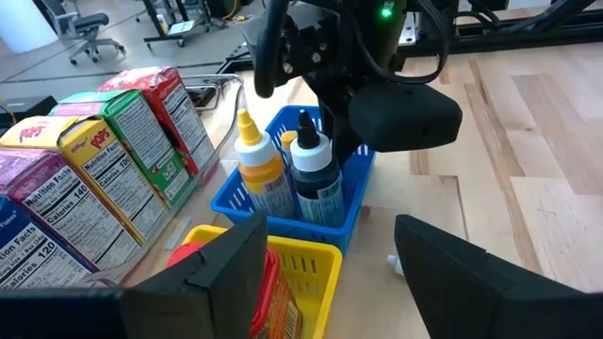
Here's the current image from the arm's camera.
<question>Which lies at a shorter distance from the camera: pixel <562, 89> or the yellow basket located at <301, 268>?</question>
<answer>the yellow basket located at <301, 268></answer>
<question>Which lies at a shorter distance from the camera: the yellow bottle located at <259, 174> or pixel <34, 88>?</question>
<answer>the yellow bottle located at <259, 174></answer>
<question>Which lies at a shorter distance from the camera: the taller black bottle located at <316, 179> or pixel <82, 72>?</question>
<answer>the taller black bottle located at <316, 179></answer>
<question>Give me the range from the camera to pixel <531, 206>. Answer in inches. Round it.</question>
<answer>10 inches</answer>
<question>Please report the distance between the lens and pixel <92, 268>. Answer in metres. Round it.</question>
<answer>0.23 metres</answer>
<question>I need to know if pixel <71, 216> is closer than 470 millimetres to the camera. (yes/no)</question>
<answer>yes</answer>
